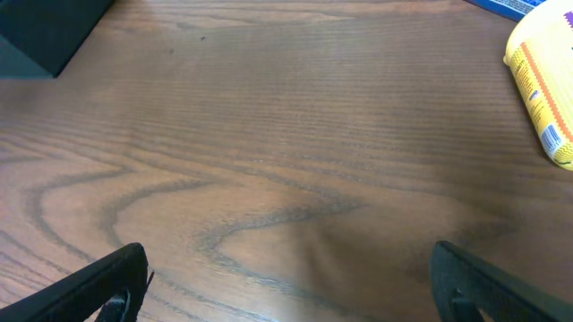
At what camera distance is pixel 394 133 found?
0.20m

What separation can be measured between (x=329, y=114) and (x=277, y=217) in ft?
0.29

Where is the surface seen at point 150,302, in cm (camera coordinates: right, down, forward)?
(-8.7, 9.4, 18.9)

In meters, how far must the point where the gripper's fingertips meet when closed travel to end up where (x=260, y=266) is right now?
0.10

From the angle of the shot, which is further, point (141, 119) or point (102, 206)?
point (141, 119)

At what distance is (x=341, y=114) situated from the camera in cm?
22.1

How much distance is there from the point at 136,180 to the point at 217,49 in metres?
0.15

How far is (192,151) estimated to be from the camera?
0.789 ft

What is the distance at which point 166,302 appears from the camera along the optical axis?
7.35 inches

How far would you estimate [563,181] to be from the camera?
16.3cm

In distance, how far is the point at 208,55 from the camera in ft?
0.97

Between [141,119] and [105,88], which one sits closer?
[141,119]

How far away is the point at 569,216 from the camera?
0.15 metres

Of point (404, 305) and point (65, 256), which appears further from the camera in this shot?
point (65, 256)

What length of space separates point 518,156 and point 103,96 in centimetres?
36.6

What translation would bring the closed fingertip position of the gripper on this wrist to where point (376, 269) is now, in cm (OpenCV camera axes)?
(5.3, 2.8, 7.0)

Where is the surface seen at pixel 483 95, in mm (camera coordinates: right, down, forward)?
(138, -45, 199)

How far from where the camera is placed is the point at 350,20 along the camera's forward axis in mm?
268

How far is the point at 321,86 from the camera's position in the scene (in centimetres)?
23.9

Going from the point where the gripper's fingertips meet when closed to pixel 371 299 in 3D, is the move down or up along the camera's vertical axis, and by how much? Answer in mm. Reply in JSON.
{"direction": "down", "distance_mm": 42}

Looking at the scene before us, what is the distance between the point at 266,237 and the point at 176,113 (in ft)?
0.49

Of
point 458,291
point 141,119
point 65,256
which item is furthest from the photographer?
point 141,119

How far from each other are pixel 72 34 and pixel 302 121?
1.064 feet

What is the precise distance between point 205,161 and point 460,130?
7.31 inches

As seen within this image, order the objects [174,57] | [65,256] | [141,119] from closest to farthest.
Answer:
[65,256], [141,119], [174,57]

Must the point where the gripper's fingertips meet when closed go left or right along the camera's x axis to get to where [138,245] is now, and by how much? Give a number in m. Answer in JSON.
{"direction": "left", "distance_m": 0.047}

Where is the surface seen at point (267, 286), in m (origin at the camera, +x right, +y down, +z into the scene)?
(-0.010, 0.077, 0.176)
